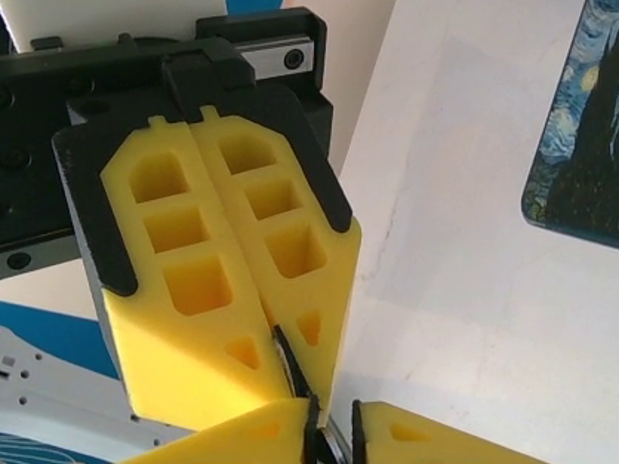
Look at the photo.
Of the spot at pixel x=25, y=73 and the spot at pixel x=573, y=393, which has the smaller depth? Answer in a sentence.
Weighing the spot at pixel x=25, y=73 against the spot at pixel x=573, y=393 for camera distance, the nearer is the spot at pixel x=25, y=73.
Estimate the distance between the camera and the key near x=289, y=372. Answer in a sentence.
The key near x=289, y=372 appears at a camera distance of 99 mm.
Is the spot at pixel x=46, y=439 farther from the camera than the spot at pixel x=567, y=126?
yes
